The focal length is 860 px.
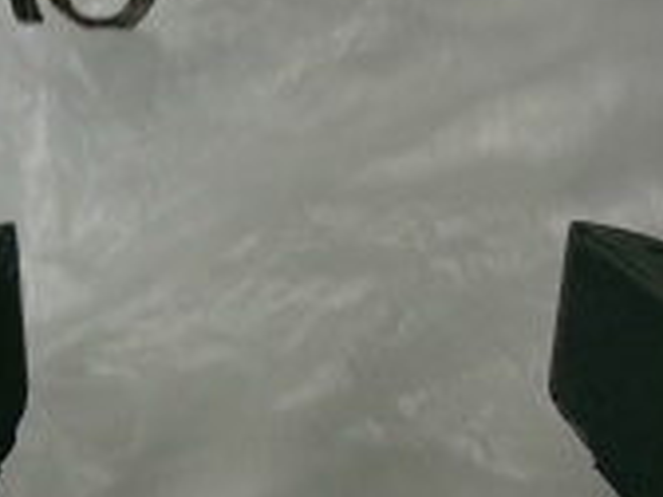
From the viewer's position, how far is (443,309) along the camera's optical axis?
0.518ft

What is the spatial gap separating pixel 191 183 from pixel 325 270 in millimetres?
36

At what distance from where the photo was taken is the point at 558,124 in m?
0.172

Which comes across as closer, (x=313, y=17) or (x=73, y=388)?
(x=73, y=388)

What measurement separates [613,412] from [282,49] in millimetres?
120

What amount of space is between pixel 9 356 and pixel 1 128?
4.49 inches

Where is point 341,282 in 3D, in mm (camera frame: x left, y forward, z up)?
(-1, 163, -6)

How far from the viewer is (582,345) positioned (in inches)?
3.97

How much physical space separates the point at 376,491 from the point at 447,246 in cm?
4.7

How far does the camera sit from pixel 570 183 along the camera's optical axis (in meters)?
0.166

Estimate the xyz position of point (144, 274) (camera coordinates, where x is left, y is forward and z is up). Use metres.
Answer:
(0.038, 0.170, -0.005)

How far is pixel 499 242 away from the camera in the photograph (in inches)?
6.39

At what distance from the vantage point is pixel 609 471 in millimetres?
97

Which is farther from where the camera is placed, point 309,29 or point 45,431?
point 309,29

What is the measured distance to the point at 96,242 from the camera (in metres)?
0.175

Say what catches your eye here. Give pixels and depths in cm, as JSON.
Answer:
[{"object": "plastic bag", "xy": [416, 163], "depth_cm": 17.2}]

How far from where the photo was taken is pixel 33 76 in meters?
0.197
